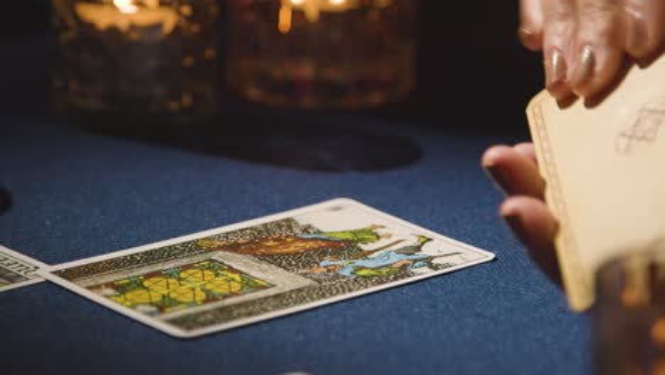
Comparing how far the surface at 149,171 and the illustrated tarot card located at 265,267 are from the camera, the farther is the surface at 149,171.
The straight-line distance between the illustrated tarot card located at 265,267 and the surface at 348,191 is 4.3in.
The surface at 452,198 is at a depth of 25.0in.
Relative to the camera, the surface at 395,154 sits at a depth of 27.8in.
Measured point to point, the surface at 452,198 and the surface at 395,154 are 3.0in apart.
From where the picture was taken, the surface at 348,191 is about 25.3in away.
